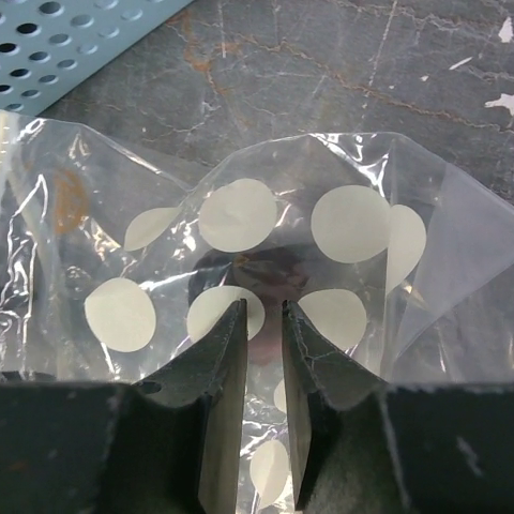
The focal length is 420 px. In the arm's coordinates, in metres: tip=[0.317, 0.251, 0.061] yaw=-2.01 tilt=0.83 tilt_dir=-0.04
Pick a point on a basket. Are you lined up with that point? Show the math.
Basket: at (15, 56)
Where the gripper would land if it went straight down: (274, 298)
Offset right in the picture ≈ -0.118 m
Offset up in the picture ≈ 0.099 m
Picture right, in the arm's axes = (cos(yaw), sin(yaw)) = (cos(-2.01), sin(-2.01)) = (-0.425, -0.905)
Picture up, in the arm's axes = (-sin(yaw), cos(yaw)) = (0.905, -0.425)
Move = offset right × picture right + offset up × picture up = -0.118 × (-0.425, -0.905) + 0.099 × (0.905, -0.425) = (0.140, 0.065) m
Goal = tip + move = (0.317, 0.251) + (0.140, 0.065) = (0.457, 0.316) m
Distance to move = √(0.140² + 0.065²) = 0.154 m
Lined up (within 0.02 m)? 0.154 ≥ 0.02, so no
